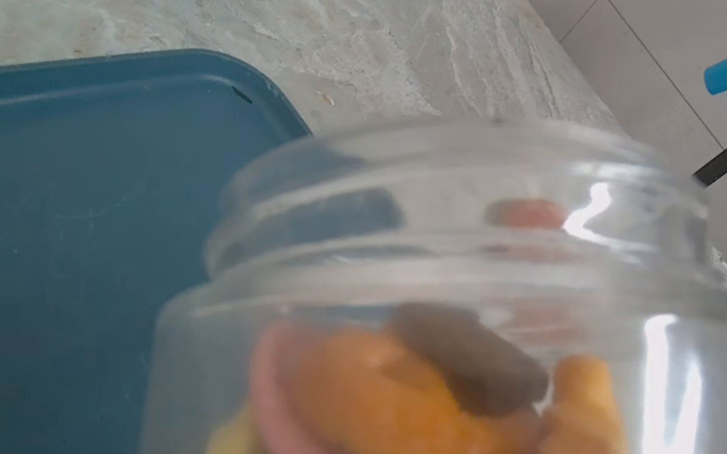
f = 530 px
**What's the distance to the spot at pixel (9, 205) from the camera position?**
21.0 cm

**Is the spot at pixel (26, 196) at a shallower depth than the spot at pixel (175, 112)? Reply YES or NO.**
YES

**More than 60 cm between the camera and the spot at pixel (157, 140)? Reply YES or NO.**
NO

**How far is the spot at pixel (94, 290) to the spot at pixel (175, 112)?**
9.1 cm

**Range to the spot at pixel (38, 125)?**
23.1 cm

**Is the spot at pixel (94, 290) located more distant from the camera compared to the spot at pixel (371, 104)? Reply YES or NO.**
NO

